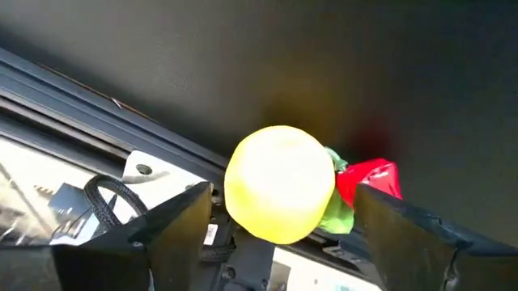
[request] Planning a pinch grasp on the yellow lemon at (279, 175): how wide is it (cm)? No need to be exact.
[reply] Something like 5 cm.
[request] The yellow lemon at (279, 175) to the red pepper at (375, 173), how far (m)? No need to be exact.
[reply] 0.05 m
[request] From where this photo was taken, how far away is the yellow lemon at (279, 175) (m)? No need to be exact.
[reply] Maybe 0.11 m.
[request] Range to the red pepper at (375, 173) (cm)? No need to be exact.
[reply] Somewhere near 13 cm.
